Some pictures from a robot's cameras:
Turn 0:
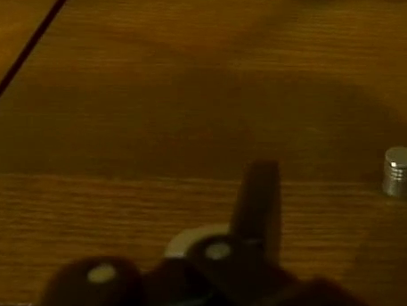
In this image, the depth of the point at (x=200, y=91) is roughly 12.2 inches.
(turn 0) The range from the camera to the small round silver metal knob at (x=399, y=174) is 9.6 inches.
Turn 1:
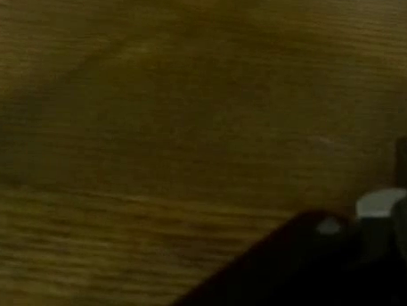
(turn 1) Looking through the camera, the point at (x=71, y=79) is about 9.6 inches away.
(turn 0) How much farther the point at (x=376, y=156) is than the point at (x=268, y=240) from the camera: 5.2 inches.
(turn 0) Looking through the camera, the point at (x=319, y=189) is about 10.0 inches away.
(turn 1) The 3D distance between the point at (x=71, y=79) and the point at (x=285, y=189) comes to 3.9 inches.
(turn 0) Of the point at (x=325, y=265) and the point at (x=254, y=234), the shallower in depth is the point at (x=254, y=234).
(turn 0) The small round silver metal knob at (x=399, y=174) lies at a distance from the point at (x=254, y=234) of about 5.2 inches.
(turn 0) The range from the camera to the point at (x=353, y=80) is 12.3 inches.
